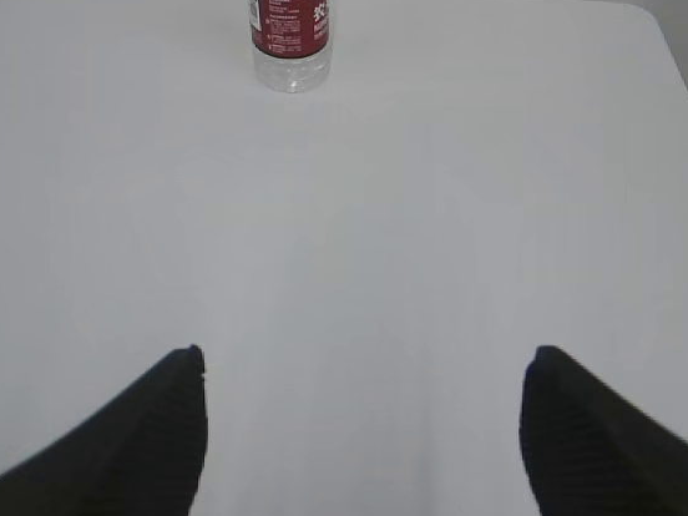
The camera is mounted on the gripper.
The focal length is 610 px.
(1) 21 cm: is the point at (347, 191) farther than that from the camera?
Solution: Yes.
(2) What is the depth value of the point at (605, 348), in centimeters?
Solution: Approx. 37.0 cm.
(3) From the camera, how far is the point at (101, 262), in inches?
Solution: Approx. 15.7 in.
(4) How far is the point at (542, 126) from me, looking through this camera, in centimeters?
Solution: Approx. 48.9 cm.
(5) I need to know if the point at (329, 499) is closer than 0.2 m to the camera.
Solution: No.
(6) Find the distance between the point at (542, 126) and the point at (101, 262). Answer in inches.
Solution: Approx. 13.6 in.
